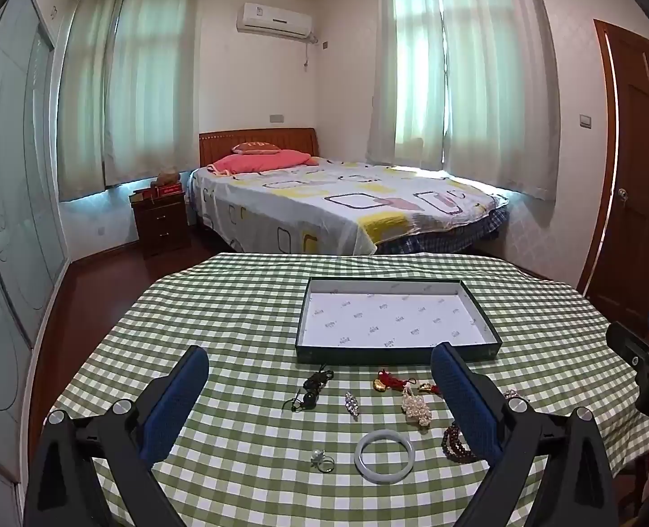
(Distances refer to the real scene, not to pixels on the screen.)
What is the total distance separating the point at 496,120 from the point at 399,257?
146.8cm

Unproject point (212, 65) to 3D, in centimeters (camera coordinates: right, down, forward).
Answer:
(-107.8, -194.2, 200.7)

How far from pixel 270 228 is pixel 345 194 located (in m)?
0.365

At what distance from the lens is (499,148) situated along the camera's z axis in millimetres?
1451

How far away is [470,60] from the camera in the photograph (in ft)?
4.498

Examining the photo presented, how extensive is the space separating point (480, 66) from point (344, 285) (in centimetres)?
194.8

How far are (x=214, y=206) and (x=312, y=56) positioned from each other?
228.3 cm

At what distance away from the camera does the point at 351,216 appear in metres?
0.865

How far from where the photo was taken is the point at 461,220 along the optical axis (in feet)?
4.028

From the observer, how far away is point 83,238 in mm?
1769

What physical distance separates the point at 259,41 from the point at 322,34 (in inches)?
30.15

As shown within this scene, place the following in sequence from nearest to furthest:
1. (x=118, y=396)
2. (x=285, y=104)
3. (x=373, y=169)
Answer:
(x=118, y=396), (x=373, y=169), (x=285, y=104)

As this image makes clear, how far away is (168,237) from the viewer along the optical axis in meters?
2.024

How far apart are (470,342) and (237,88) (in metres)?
2.896

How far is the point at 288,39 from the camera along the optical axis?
7.722ft

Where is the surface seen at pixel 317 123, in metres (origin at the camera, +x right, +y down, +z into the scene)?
(-0.082, -1.633, 2.942)

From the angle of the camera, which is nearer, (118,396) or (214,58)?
(118,396)

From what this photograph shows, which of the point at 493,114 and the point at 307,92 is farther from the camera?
the point at 307,92

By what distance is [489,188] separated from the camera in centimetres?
168.0

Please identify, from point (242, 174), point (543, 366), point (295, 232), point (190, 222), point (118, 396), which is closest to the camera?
point (118, 396)

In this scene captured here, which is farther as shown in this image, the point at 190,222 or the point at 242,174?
the point at 190,222

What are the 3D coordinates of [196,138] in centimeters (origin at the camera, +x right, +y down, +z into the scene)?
(-113.6, -112.9, 210.4)

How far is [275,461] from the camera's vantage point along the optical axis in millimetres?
247
